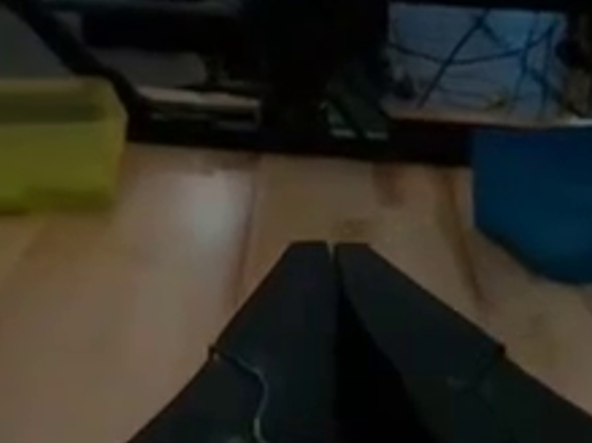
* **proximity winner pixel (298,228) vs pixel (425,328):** Pixel (425,328).
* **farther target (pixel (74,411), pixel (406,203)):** Pixel (406,203).
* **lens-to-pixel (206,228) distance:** 24 inches.
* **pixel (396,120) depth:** 32 inches.
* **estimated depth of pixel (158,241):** 23 inches.
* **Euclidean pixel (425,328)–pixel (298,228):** 21 inches.
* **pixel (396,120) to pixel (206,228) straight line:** 11 inches.
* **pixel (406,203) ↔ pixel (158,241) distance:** 8 inches.
